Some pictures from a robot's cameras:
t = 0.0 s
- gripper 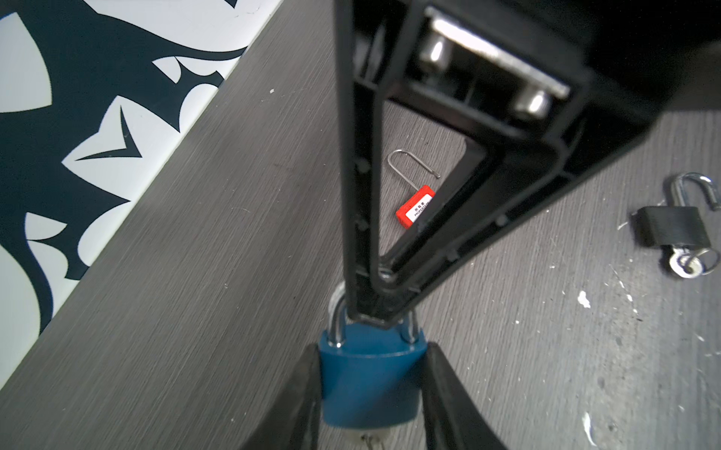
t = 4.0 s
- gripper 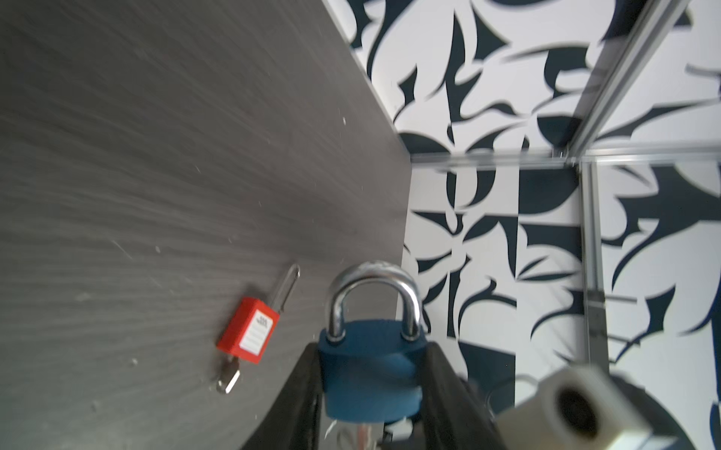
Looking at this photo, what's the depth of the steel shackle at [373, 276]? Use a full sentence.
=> From where the picture was taken, the steel shackle at [373, 276] is about 0.077 metres away.
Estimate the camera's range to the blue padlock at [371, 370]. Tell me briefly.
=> The depth of the blue padlock at [371, 370] is 0.082 metres.
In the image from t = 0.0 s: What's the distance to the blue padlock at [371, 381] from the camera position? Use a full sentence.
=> The scene depth at the blue padlock at [371, 381] is 0.085 metres.
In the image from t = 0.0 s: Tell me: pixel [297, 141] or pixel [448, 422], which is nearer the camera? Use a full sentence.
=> Comparing pixel [297, 141] and pixel [448, 422], the smaller distance from the camera belongs to pixel [448, 422].
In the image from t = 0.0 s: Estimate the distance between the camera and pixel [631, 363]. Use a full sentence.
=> Seen from the camera, pixel [631, 363] lies at a depth of 0.168 metres.
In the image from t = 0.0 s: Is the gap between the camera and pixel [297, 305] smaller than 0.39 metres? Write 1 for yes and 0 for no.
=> 1
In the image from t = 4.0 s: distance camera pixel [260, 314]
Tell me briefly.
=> Looking through the camera, pixel [260, 314] is about 0.243 metres away.
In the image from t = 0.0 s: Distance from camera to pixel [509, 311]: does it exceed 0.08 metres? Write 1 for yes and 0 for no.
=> 1
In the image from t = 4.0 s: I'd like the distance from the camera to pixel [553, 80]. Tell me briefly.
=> The distance between the lens and pixel [553, 80] is 0.474 metres.
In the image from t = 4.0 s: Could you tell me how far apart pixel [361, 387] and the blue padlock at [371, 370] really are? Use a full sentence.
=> The actual distance between pixel [361, 387] and the blue padlock at [371, 370] is close to 0.007 metres.
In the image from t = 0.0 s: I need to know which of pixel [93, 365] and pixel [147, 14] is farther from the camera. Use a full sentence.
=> Ranking pixel [93, 365] and pixel [147, 14] by depth, the farther comes out as pixel [147, 14].
